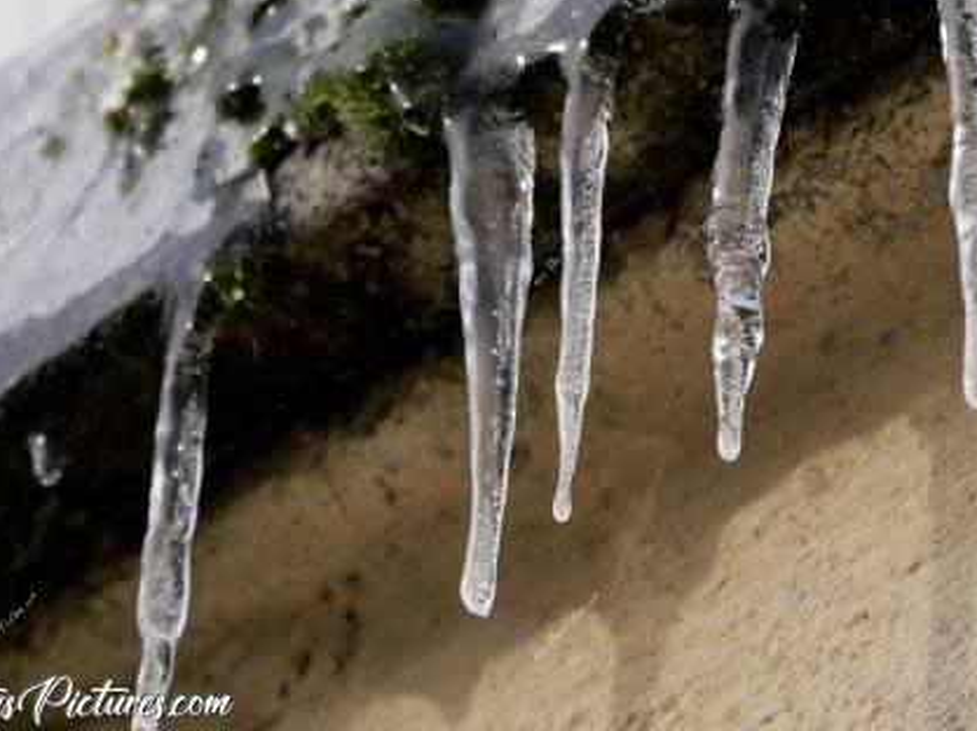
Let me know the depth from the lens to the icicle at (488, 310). 95.6 cm from the camera.
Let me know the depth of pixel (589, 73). 92.8 cm from the camera.
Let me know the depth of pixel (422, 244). 99.8 cm from the camera.
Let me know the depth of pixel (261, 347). 103.4 cm from the camera.
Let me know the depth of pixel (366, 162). 98.0 cm from the camera.
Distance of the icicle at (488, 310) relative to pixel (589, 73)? Around 7.3 cm, point to point.
